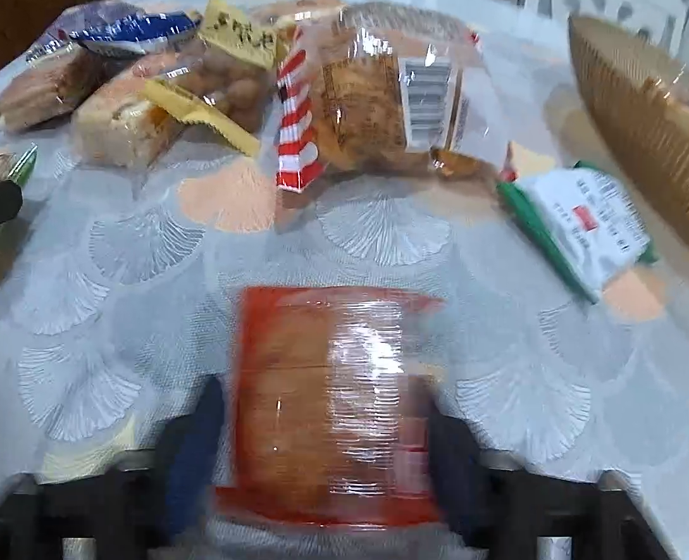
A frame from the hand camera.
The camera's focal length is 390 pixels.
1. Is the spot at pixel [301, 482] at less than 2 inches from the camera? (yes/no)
no
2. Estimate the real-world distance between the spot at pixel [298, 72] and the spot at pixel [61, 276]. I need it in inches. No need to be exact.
5 inches
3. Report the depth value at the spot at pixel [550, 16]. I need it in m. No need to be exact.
0.50 metres
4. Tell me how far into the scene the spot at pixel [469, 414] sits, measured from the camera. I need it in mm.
118 millimetres
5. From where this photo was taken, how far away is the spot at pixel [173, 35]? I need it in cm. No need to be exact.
18 centimetres
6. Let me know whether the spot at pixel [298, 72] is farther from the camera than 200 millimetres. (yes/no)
no
